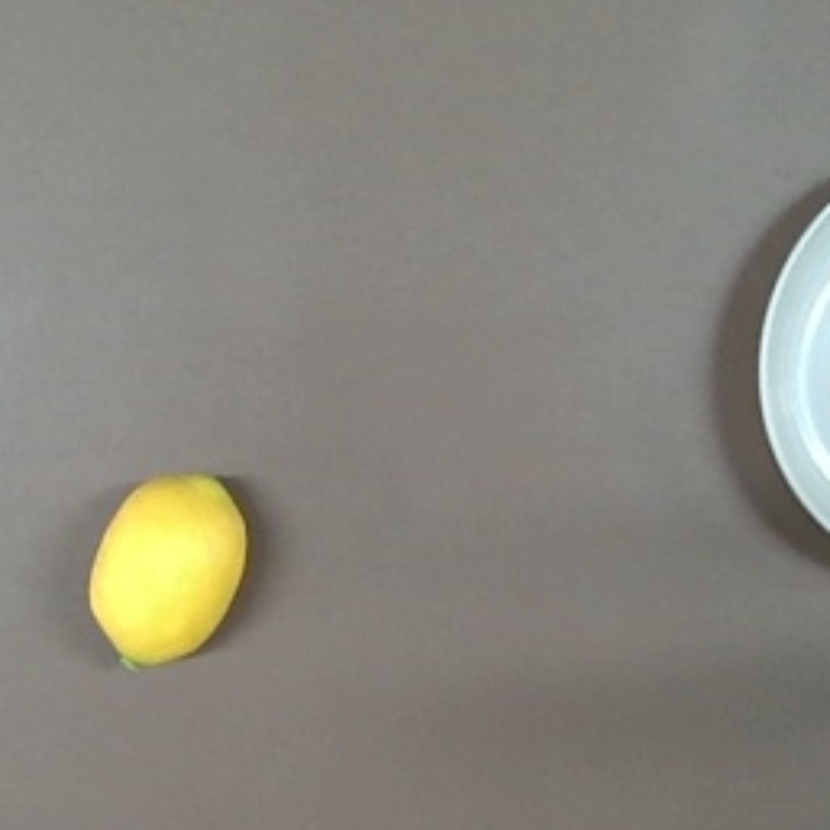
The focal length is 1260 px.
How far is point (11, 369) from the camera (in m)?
0.57
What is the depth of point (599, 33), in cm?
56.0
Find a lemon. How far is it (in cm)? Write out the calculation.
Location: (172, 553)
Opposite edges: (167, 476), (167, 660)
Apparent span = 660 - 476 = 184 px
Actual span ≈ 8.0 cm
Depth = focal length * actual span / apparent span = 1260 * 8.0 / 184 = 54.8 cm
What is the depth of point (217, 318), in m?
0.57
